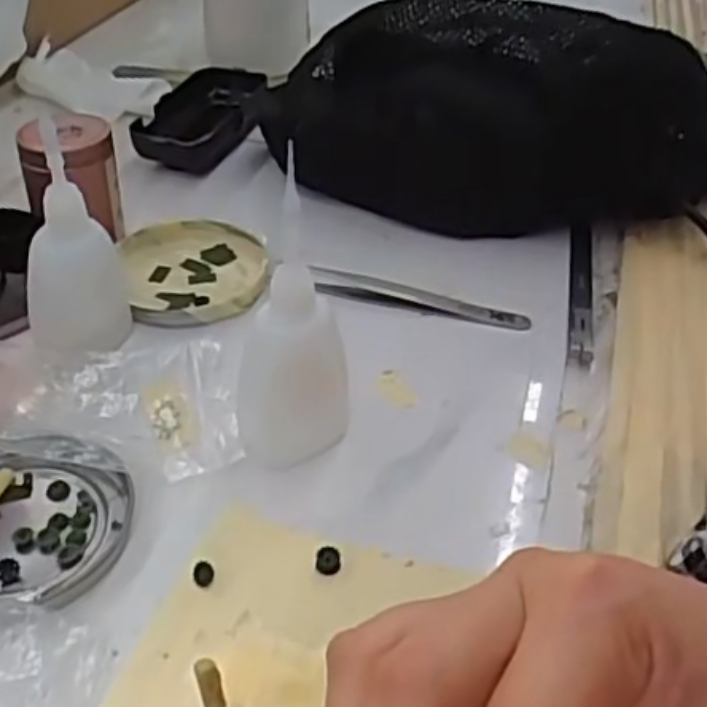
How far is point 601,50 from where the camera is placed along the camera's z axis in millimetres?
449

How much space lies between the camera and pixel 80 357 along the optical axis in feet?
1.273

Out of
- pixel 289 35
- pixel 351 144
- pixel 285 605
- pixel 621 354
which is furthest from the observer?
pixel 289 35

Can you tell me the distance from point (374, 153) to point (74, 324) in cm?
17.4

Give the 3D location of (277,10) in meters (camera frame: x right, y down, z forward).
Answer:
(-0.062, -0.282, 0.727)

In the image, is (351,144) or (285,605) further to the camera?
(351,144)

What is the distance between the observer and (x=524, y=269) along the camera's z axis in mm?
467

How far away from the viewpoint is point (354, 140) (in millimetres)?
460

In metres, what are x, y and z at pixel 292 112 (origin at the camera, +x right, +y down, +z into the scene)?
(-0.034, -0.132, 0.488)

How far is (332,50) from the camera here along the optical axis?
477 mm

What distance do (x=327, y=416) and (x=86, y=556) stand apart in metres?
0.099

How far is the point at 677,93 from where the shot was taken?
1.513ft

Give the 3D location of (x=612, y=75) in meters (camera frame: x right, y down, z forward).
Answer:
(0.131, -0.140, 0.449)

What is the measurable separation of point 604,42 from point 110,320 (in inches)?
10.94

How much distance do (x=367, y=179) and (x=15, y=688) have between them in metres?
0.297

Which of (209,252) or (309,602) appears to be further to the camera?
(209,252)

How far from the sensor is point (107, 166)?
0.448m

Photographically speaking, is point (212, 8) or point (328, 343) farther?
point (212, 8)

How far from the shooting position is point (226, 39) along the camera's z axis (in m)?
0.760

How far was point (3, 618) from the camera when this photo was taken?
28.9cm

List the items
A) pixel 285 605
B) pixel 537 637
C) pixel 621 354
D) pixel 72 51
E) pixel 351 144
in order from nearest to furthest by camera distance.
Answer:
pixel 537 637 → pixel 285 605 → pixel 621 354 → pixel 351 144 → pixel 72 51

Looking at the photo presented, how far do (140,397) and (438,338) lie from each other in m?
0.137

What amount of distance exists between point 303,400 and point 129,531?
0.253 feet
